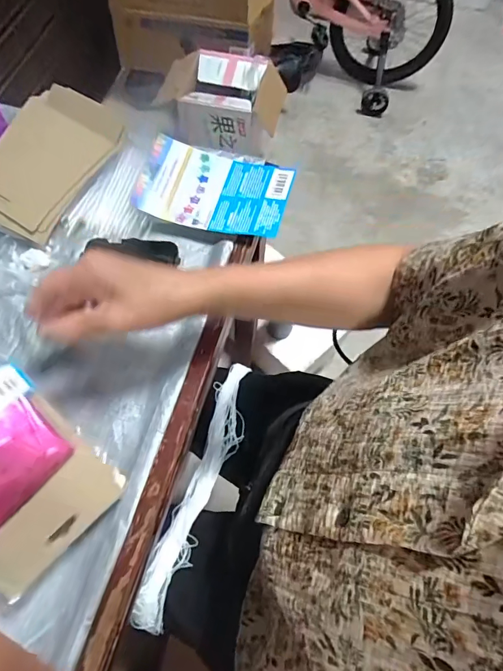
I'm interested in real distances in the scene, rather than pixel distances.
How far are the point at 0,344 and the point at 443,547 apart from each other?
45.1 cm

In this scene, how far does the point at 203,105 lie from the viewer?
124.0 cm

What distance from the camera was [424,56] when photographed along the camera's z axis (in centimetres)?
176.7

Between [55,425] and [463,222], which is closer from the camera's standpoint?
[55,425]

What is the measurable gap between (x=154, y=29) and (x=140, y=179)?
4.201 ft

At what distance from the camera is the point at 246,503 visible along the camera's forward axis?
44.6cm

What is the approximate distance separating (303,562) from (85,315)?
0.830ft

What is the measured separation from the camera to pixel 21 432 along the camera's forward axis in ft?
1.068

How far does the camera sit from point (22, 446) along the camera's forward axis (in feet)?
1.058

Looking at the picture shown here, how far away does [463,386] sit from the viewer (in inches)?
9.97

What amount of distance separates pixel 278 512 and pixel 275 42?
1.945m

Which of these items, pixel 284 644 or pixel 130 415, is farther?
pixel 130 415

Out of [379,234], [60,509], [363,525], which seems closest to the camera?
[363,525]

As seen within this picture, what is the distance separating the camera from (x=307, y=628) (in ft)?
0.820

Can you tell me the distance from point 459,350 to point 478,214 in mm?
1501

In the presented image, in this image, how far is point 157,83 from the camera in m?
1.473

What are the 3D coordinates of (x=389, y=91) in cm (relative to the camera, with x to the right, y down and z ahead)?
(56.0, -99.7, 172.2)

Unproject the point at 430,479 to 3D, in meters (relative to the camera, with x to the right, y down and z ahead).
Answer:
(0.100, 0.081, 0.233)

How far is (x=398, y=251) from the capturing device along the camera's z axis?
40.6cm

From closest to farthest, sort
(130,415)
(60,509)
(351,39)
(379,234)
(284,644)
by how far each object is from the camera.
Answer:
(284,644), (60,509), (130,415), (379,234), (351,39)

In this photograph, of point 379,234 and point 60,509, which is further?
point 379,234

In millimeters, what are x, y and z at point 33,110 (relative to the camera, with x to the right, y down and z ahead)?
(-282, -288, 513)

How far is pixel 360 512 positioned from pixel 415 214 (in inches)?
57.48
